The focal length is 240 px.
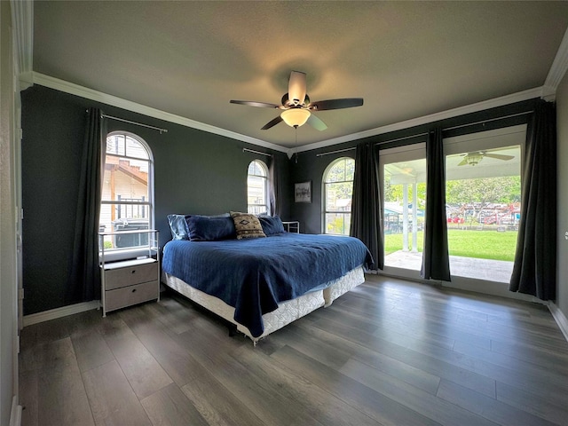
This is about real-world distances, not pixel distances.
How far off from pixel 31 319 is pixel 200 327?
5.63ft

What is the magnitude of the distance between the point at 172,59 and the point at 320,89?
1.53 metres

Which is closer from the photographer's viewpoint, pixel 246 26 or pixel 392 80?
pixel 246 26

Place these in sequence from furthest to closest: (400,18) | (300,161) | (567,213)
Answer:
(300,161) > (567,213) > (400,18)

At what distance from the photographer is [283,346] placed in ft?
6.58

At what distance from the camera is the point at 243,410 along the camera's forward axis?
1367mm

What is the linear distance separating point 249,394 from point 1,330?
1249 mm

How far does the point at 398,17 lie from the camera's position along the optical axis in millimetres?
1711

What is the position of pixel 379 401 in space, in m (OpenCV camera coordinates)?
(0.57, 1.13, 1.42)

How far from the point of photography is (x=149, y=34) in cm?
188

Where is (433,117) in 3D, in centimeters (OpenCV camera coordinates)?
(223, -142, 352)

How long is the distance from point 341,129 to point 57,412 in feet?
14.5

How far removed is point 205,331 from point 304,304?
39.4 inches

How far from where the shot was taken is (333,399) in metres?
1.44

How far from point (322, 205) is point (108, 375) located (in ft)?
13.5

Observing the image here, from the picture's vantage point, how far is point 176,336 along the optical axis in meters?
2.15

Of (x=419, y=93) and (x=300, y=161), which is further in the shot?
(x=300, y=161)

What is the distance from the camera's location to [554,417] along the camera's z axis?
130cm

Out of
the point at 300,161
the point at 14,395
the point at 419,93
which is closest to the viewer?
the point at 14,395

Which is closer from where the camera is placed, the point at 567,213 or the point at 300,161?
the point at 567,213

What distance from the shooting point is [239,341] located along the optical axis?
209 centimetres

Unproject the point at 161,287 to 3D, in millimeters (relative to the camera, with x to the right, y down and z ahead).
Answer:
(-1729, 1043, 3326)

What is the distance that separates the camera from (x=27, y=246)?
240cm
